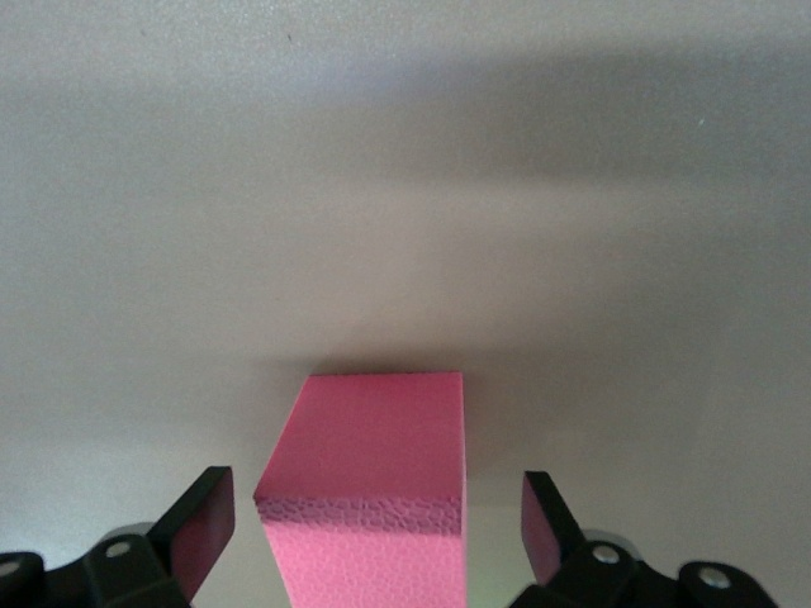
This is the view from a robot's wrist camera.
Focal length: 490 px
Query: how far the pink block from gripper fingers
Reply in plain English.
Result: Measured at the fingertips, my distance to the pink block is 4 cm.
